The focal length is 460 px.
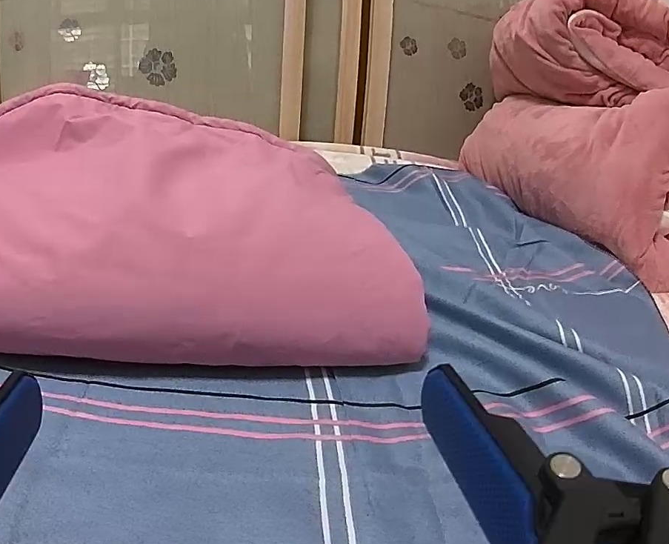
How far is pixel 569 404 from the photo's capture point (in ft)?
1.016

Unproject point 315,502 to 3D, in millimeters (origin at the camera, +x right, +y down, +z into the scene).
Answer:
(-6, 135, 246)

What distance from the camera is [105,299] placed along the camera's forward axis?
11.54 inches

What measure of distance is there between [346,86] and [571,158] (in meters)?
0.640

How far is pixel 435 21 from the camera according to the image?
3.482ft

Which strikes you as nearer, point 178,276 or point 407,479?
point 407,479

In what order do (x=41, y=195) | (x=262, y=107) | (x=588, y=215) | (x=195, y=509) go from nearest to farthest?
(x=195, y=509) → (x=41, y=195) → (x=588, y=215) → (x=262, y=107)

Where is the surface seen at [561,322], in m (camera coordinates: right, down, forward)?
(0.238, 0.054, 0.431)

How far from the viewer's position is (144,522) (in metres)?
0.205

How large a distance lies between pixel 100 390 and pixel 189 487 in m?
0.105

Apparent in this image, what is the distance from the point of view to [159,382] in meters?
0.309

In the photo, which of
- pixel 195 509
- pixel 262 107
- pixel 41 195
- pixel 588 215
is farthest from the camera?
pixel 262 107

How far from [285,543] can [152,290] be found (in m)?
0.194

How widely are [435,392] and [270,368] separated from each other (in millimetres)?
248

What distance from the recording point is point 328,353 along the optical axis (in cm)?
34.3

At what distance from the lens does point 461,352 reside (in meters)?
0.381

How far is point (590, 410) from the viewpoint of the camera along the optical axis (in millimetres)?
299

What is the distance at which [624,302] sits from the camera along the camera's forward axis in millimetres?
505

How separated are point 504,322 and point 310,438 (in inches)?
8.65

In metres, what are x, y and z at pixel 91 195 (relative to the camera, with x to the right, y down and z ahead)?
(-0.198, -0.063, 0.334)

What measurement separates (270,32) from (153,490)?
1.034 meters

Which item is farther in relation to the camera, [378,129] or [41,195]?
[378,129]

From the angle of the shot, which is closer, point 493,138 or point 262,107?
point 493,138
